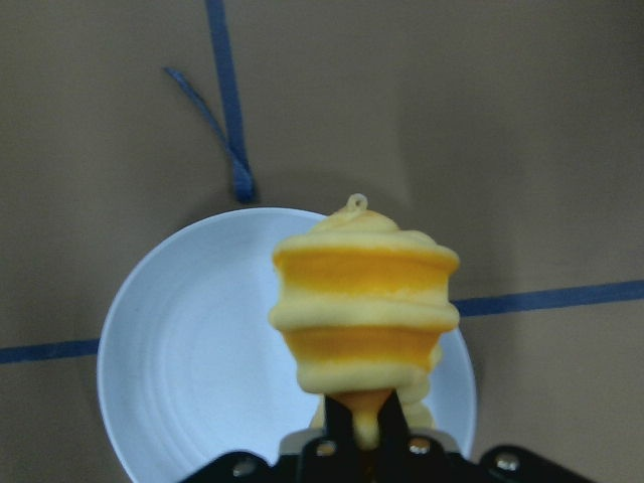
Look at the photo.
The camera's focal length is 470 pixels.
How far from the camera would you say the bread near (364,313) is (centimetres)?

12.5 cm.

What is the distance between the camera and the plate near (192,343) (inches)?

10.8 in.

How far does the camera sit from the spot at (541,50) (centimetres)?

23.0 cm.

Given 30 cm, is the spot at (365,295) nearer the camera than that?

Yes.

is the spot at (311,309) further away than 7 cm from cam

Yes.

